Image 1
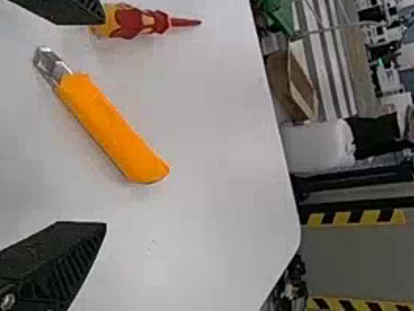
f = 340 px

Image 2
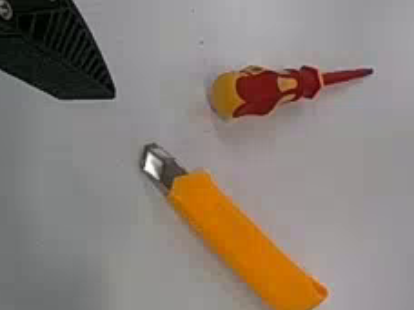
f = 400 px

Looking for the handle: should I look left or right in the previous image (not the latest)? Left
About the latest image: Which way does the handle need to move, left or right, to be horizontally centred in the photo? Left
